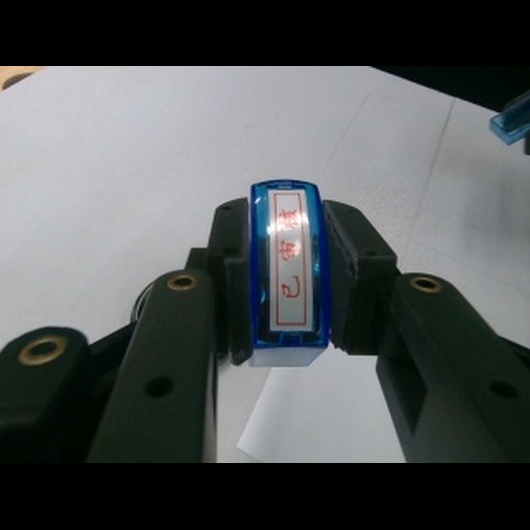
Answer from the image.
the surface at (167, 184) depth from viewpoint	29.5 cm
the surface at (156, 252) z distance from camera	25.9 cm
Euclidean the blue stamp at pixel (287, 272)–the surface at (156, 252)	17.9 cm
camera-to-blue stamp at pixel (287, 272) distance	10.1 cm
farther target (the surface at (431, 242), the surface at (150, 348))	The surface at (431, 242)
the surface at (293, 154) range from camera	33.6 cm
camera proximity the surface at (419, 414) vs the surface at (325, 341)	The surface at (419, 414)
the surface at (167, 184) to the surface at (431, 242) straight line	22.5 cm
